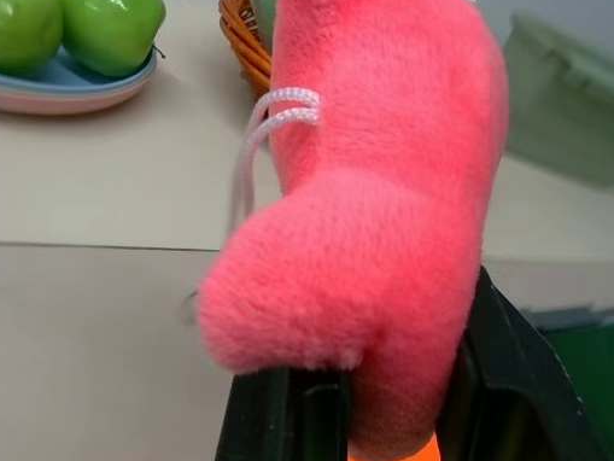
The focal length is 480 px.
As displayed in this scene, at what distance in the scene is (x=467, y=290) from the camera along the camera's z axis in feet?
0.207

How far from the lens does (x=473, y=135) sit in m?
0.071

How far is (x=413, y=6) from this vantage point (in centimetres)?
7.8

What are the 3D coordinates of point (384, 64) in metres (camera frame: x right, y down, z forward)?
(0.012, -0.026, 0.074)

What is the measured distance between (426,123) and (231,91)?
399 millimetres

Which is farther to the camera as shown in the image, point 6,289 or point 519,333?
point 6,289

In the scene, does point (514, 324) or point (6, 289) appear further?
point (6, 289)

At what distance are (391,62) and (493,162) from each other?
0.91 inches

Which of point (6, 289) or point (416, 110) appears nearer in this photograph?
point (416, 110)

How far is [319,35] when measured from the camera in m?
0.081

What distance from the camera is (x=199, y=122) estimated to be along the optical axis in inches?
15.32

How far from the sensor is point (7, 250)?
0.243m

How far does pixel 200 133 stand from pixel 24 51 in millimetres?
128

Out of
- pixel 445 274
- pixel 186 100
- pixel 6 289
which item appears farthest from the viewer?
pixel 186 100

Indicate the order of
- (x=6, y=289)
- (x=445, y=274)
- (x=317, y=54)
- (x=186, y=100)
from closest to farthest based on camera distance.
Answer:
(x=445, y=274)
(x=317, y=54)
(x=6, y=289)
(x=186, y=100)

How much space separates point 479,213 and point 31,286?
229mm

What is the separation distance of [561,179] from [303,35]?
68.8cm

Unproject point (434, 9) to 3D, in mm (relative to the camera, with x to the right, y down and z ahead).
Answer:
(21, -37, 78)

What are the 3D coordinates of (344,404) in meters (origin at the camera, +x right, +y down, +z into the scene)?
(0.005, 0.022, 0.061)

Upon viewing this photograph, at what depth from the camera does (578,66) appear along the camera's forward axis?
507 mm

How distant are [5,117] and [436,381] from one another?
330mm

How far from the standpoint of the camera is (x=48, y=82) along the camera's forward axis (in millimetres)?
319

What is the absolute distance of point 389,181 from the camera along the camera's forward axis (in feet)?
0.214
